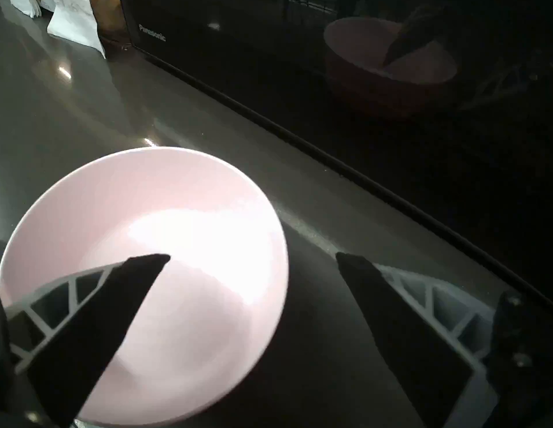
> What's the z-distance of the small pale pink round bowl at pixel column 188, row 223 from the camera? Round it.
Maybe 6in.
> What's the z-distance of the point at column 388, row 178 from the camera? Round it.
Maybe 7in.
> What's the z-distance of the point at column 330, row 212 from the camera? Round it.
Maybe 7in.
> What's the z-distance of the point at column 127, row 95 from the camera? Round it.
Maybe 9in.
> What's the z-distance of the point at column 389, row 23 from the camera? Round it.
Maybe 4in.
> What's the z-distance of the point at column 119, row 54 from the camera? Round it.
Maybe 10in.
